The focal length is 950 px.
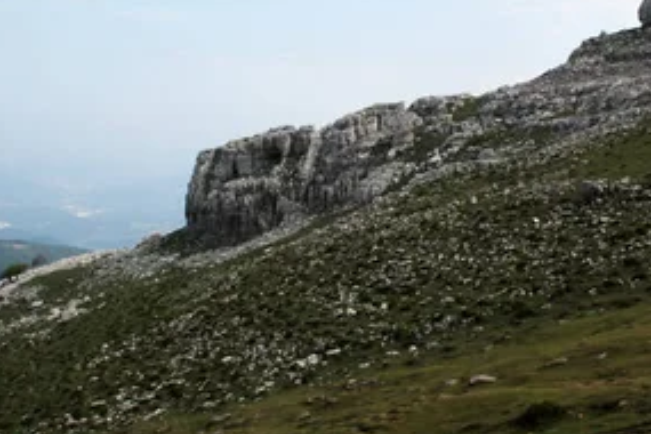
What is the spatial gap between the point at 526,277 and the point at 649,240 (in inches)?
301

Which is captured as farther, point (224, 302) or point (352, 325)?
point (224, 302)

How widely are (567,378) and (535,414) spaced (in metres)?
5.22

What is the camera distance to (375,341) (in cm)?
5320

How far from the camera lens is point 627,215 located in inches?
2298

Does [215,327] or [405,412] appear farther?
[215,327]

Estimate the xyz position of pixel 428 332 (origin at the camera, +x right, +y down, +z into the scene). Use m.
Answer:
(5.67, 6.29, 52.32)

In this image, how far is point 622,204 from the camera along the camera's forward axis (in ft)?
197

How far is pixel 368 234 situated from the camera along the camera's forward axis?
237 feet

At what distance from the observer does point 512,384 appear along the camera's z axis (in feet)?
130

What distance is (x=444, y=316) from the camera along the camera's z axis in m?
53.5

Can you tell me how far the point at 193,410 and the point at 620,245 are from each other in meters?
25.9

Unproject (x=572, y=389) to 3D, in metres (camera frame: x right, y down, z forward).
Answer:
(9.35, 6.53, 35.78)

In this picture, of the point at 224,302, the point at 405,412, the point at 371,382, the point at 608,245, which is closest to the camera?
the point at 405,412

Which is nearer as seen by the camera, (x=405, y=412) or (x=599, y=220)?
(x=405, y=412)

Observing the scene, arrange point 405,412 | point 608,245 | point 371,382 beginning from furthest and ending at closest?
point 608,245
point 371,382
point 405,412

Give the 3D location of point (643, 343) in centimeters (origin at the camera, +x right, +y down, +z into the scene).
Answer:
(1356, 544, 3994)

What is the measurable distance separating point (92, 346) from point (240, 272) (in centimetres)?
1249

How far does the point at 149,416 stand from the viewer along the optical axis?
52.0 meters

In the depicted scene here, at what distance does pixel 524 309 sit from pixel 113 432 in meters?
22.4

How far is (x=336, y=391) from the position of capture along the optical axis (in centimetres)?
4656

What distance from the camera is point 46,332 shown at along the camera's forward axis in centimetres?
8357

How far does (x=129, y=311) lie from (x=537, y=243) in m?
36.9
